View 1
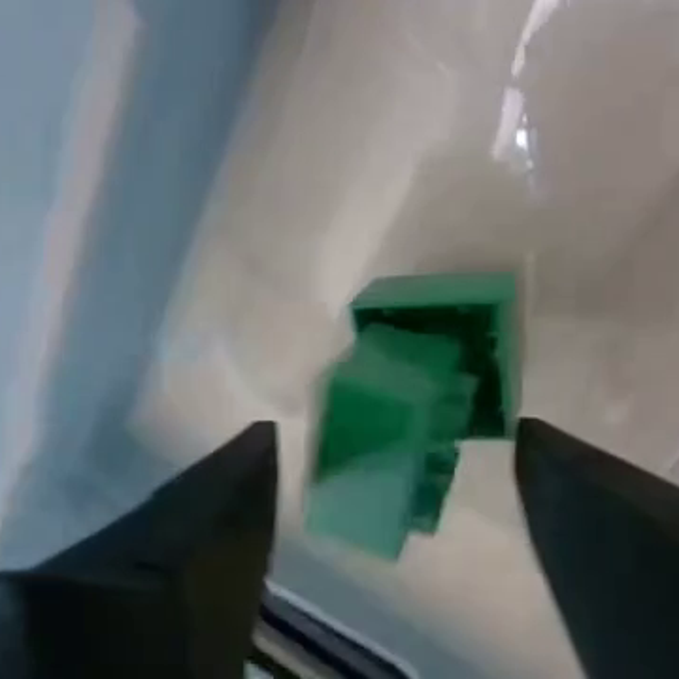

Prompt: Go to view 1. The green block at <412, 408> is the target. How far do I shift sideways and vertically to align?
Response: Right by 0.2 centimeters and up by 1.2 centimeters

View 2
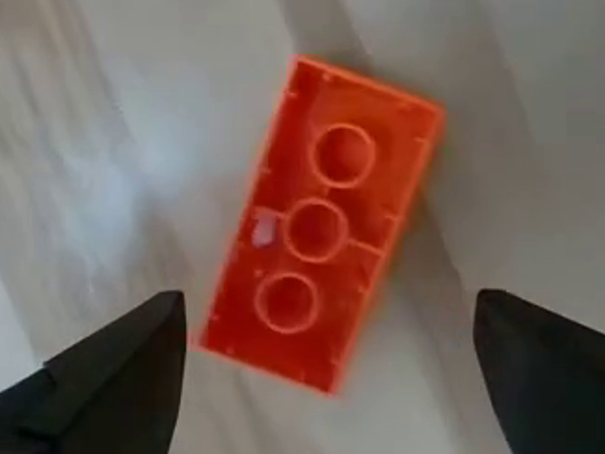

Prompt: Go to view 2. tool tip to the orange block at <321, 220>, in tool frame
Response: Left by 0.1 centimeters, up by 1.3 centimeters and forward by 1.7 centimeters

